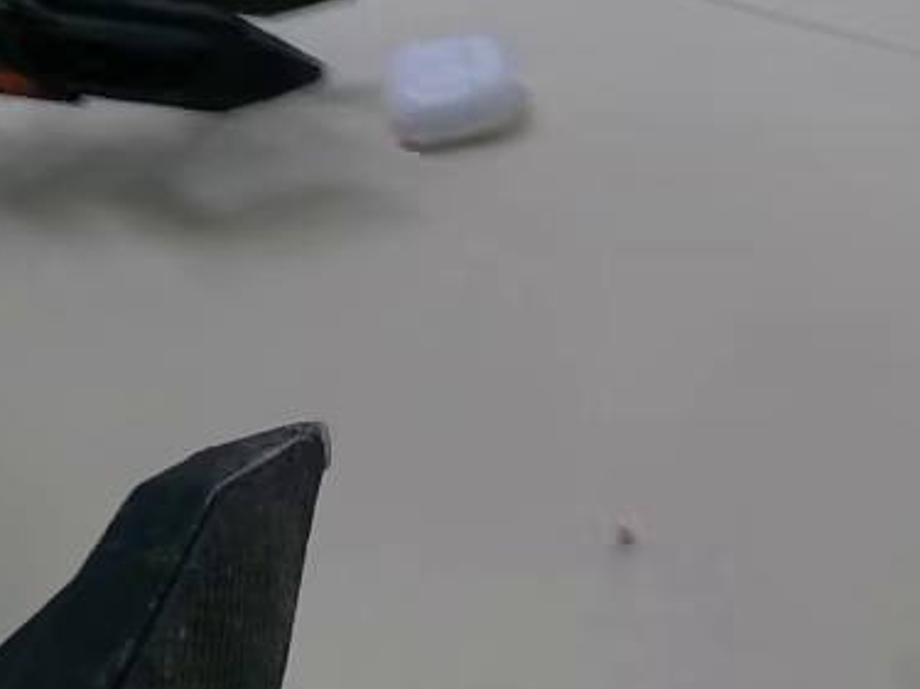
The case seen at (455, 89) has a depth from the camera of 31 centimeters.
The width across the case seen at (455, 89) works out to 4 centimeters.
